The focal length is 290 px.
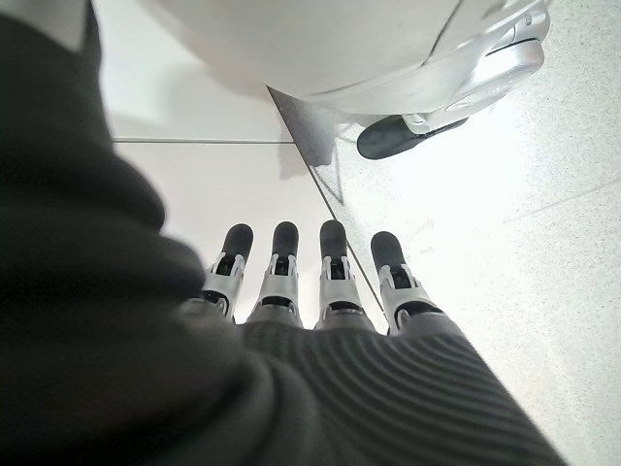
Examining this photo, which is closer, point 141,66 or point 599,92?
point 141,66

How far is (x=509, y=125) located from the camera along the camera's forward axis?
48.0cm

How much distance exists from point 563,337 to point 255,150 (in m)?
0.623

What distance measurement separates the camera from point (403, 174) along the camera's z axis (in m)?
0.539

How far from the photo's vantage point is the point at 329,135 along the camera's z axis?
558mm

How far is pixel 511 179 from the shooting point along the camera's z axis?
496mm

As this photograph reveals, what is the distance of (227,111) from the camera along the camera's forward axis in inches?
13.58

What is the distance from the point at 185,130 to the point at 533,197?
56.5cm

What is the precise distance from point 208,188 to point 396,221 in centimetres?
41.3

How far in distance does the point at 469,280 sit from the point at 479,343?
126 mm

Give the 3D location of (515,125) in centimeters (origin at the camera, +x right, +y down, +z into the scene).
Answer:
(38.3, -18.5, 47.7)

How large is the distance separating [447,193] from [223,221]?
451mm

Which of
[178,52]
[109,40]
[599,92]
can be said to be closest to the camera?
[109,40]

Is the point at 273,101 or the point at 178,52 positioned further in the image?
the point at 273,101

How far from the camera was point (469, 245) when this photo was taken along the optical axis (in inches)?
20.99

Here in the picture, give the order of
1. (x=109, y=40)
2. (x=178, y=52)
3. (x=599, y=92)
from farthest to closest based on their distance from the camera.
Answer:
1. (x=599, y=92)
2. (x=178, y=52)
3. (x=109, y=40)

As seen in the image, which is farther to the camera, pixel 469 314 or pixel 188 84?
pixel 469 314

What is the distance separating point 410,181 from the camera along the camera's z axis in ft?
1.763

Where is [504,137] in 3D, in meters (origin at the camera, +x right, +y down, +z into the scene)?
(0.370, -0.168, 0.486)

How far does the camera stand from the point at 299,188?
1.505 feet

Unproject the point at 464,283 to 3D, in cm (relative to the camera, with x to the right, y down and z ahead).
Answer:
(33.7, 9.0, 54.4)

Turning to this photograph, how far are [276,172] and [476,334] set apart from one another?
494 millimetres

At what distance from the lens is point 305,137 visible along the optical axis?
56.7 cm
